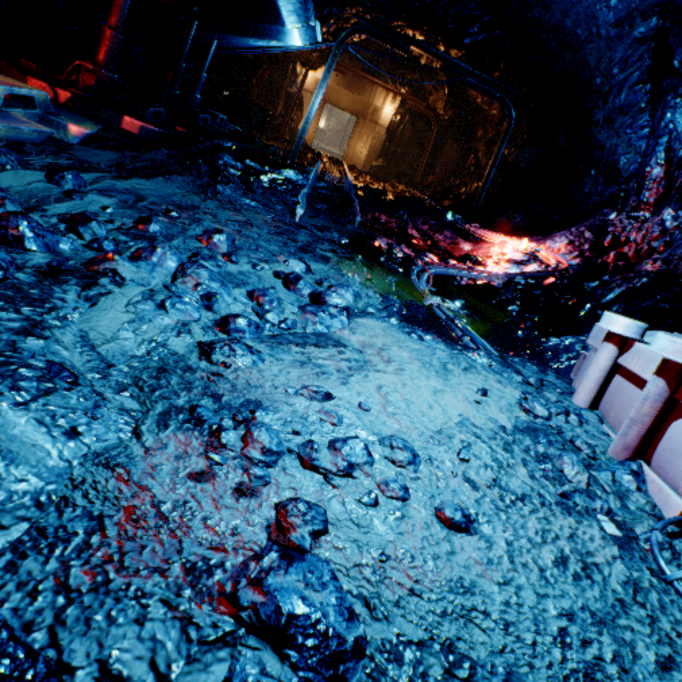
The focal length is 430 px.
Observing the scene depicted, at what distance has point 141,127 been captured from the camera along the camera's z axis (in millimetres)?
5615

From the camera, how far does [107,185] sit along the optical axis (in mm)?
3228

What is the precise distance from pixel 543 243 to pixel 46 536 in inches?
333

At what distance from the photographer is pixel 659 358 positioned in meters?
2.41

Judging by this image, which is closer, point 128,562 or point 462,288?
point 128,562

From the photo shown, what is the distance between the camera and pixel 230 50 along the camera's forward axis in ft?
37.0

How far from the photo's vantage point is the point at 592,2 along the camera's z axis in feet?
24.0

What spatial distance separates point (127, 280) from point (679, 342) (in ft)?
8.53

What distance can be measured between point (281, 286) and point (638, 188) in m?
7.47

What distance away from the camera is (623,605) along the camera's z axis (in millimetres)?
1283

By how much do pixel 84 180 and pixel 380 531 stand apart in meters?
3.03

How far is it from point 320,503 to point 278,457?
189 mm

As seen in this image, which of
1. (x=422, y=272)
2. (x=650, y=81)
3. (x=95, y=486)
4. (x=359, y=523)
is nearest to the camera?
(x=95, y=486)

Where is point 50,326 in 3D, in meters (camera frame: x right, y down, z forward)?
(-0.97, -0.04, 1.45)

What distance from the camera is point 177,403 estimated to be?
140 centimetres

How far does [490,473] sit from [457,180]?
1822 cm

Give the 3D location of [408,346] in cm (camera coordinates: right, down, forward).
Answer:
(42, 4, 269)

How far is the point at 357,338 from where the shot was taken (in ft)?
8.56

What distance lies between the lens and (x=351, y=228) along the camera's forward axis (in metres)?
6.19

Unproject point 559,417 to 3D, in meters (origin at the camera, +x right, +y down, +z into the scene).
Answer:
(1.28, 0.46, 2.51)

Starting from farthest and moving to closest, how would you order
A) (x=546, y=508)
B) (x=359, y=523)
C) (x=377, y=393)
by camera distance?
(x=377, y=393), (x=546, y=508), (x=359, y=523)

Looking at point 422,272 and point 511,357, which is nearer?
point 511,357
